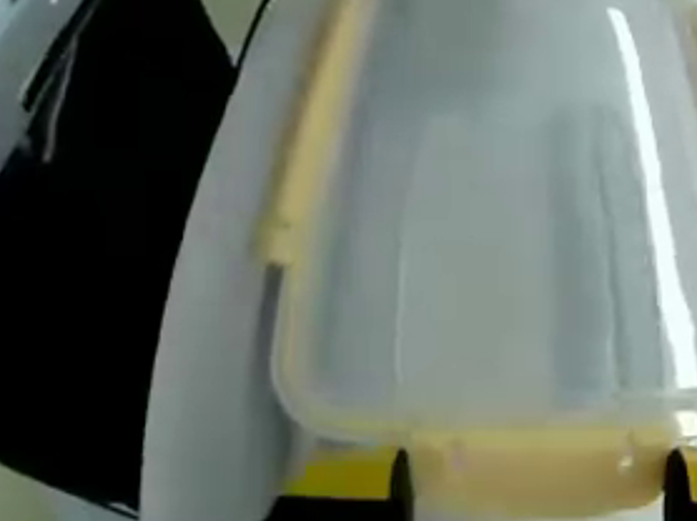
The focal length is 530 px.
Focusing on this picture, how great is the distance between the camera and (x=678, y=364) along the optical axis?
0.183 meters

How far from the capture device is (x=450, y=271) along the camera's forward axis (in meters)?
0.234

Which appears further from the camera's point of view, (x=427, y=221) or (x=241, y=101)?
(x=241, y=101)

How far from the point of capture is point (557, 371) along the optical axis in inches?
7.94

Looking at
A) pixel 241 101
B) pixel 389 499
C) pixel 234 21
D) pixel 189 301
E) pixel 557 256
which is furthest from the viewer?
pixel 234 21

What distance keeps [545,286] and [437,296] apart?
0.156ft

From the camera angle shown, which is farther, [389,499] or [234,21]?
[234,21]

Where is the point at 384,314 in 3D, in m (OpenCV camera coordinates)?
(0.016, 0.023, 0.232)

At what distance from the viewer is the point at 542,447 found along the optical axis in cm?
11.0

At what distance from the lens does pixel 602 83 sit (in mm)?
242

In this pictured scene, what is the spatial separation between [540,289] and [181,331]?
187mm

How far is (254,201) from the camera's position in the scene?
0.981 feet

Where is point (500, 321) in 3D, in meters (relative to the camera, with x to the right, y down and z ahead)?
(0.064, 0.027, 0.218)

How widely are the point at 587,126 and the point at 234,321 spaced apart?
0.207m

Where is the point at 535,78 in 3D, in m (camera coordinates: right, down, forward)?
(0.095, -0.097, 0.256)

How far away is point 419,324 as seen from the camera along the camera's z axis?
226mm

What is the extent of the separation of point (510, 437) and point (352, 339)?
0.120 meters

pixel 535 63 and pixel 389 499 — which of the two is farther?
pixel 535 63

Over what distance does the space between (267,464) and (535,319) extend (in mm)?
141

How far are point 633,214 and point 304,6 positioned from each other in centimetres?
28.3

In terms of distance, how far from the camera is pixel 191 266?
29.3cm

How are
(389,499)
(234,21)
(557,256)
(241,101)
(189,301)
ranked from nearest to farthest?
(389,499) < (557,256) < (189,301) < (241,101) < (234,21)

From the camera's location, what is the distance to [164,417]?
10.25 inches
